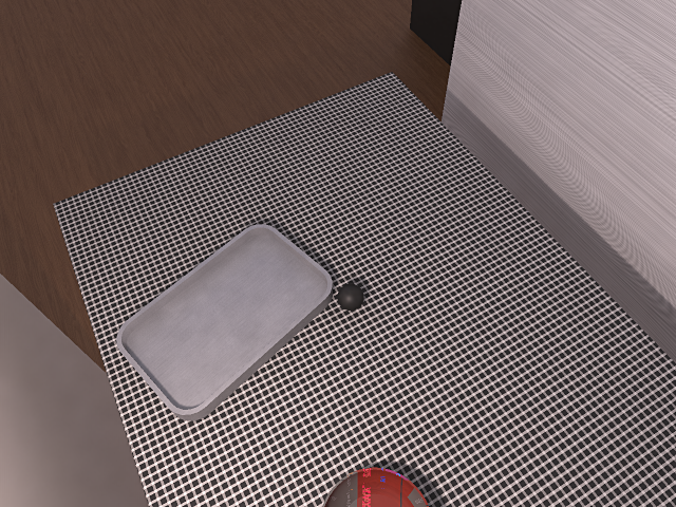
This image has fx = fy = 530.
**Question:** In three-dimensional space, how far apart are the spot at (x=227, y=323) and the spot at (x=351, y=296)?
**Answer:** 18.7 cm

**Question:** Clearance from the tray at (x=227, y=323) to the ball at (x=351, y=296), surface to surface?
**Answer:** 1.0 cm

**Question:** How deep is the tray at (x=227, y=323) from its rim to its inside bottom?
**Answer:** 2.0 cm

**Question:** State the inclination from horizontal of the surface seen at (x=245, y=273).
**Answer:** 0°

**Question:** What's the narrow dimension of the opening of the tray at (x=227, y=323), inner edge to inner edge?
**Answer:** 17.1 cm

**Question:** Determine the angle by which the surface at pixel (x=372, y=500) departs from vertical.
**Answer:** 89°

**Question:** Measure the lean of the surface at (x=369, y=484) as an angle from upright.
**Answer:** 41°

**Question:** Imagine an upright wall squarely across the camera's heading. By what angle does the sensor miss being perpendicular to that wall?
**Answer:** 34°

